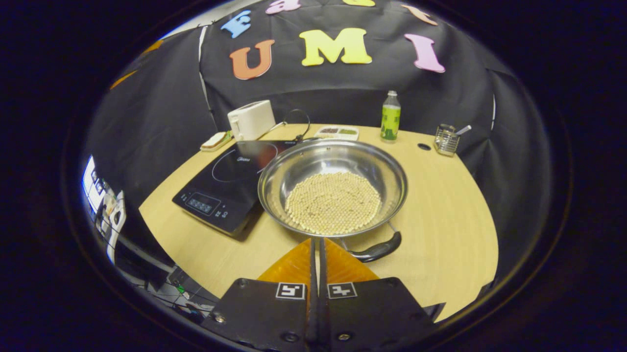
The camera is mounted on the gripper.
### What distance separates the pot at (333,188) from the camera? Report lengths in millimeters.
349

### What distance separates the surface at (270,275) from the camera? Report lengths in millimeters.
83

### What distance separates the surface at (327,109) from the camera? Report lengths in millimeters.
748

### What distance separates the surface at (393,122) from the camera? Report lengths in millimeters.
447

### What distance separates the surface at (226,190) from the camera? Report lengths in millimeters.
307

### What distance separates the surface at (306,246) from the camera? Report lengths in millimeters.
129

